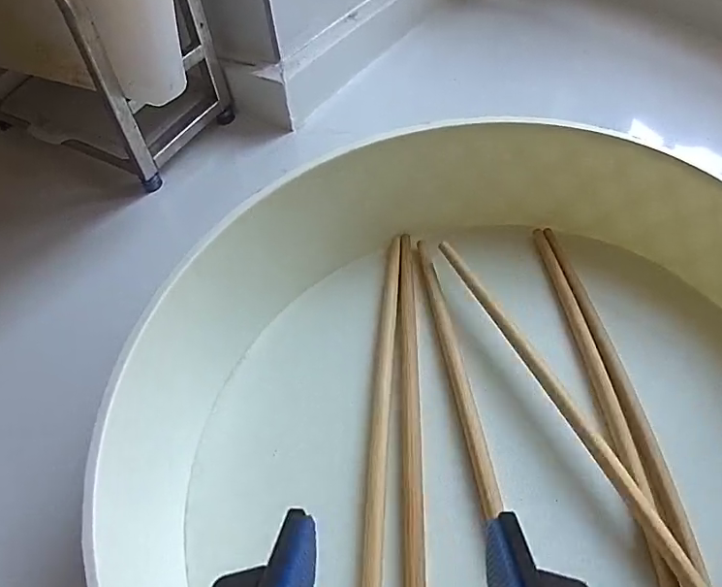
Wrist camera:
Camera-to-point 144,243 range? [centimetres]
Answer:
32.9 cm
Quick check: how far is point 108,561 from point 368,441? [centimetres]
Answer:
10.6 cm
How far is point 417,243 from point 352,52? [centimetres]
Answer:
18.7 cm
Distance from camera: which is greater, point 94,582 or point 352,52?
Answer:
Point 352,52
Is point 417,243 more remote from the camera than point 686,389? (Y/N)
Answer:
Y
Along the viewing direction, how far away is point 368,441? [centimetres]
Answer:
21.9 cm
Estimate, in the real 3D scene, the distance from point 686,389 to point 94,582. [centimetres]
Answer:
23.1 cm
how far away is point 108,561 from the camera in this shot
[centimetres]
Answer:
15.1 cm
